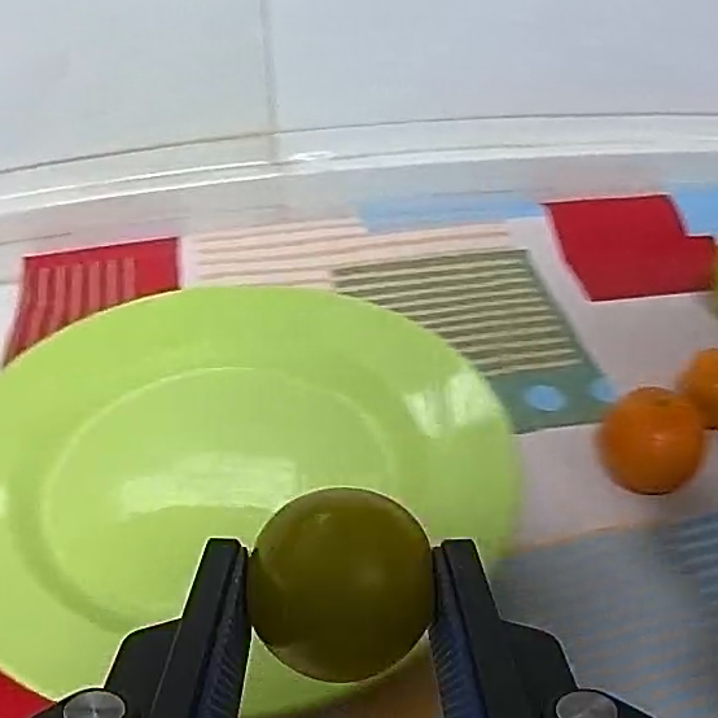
1. Estimate the dark green fruit located at (344, 564)'s real width, not how big it looks in the image.
1: 2.7cm 2: 10.2cm 3: 5.2cm
1: 2.7cm
2. Q: distance between the dark green fruit located at (344, 564) and the green plate located at (163, 423)?
1: 68.1cm 2: 12.8cm 3: 22.4cm 4: 39.1cm
3: 22.4cm
